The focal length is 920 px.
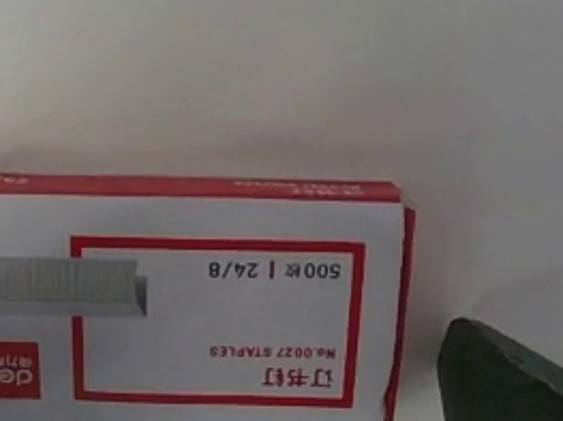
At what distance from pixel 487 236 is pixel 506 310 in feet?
0.045

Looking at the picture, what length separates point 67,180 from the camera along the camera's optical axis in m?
0.137

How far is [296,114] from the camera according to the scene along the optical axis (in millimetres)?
142

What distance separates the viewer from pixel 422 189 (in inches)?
5.78

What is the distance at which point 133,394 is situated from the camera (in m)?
0.139

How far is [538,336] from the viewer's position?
0.511 feet

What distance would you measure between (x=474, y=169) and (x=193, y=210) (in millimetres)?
45

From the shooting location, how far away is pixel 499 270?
0.498 ft

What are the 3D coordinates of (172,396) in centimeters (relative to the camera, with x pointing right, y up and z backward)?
(-1.7, -2.9, -13.9)

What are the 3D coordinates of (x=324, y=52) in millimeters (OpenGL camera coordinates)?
(6, 24, -139)

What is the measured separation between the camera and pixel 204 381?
0.456 feet

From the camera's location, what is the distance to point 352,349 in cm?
14.0

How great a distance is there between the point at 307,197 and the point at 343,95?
0.018 metres

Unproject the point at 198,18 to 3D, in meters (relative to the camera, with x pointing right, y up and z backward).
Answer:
(-0.013, 0.028, -0.136)

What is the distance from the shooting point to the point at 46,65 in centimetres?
13.6

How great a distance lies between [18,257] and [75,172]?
0.69 inches

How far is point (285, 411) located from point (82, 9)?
0.223 ft

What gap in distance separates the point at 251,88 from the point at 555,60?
0.150 feet
